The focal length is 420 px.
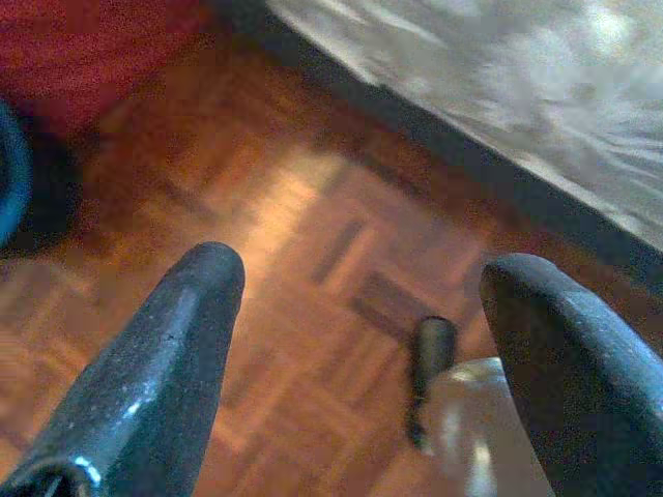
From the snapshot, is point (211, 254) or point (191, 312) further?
point (211, 254)

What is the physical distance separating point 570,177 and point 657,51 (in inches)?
6.38

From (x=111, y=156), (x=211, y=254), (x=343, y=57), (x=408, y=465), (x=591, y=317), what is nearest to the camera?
(x=591, y=317)

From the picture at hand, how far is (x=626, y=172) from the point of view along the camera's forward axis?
1.207 ft

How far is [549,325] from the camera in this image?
2.86 inches

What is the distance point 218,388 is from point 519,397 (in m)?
0.060

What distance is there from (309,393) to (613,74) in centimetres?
56.7

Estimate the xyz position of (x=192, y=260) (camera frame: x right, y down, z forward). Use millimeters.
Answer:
(-30, 2, 88)

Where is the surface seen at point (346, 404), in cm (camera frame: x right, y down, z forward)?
(2.2, 24.7, 65.9)

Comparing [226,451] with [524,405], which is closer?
[524,405]

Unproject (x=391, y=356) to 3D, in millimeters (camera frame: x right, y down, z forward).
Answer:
(92, 171, 658)

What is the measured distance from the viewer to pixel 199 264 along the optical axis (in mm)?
85

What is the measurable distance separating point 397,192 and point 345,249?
12.6cm

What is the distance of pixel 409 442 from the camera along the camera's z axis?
64.6cm

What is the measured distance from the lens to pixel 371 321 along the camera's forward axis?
26.15 inches

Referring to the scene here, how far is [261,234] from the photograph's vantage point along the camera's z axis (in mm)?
683

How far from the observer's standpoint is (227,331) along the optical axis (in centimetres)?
8.9

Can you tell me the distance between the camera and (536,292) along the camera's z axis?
7.8cm

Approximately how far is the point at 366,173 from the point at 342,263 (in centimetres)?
15.3

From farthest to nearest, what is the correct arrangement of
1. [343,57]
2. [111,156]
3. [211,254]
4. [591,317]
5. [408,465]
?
[111,156]
[408,465]
[343,57]
[211,254]
[591,317]

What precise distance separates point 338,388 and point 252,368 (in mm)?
142

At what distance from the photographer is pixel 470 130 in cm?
44.9

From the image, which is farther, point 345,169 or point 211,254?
point 345,169
